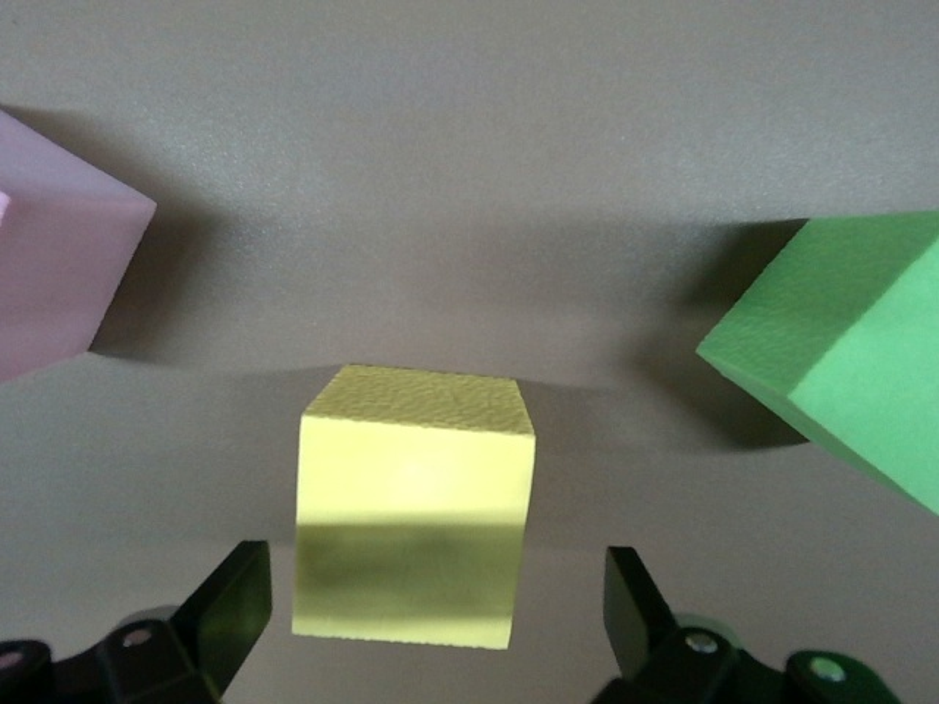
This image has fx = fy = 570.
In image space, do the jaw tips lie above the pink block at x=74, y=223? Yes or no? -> no
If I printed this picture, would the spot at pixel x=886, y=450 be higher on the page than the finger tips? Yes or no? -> yes
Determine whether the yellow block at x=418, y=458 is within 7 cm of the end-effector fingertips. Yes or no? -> yes
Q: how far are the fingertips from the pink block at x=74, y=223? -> 13.7 cm
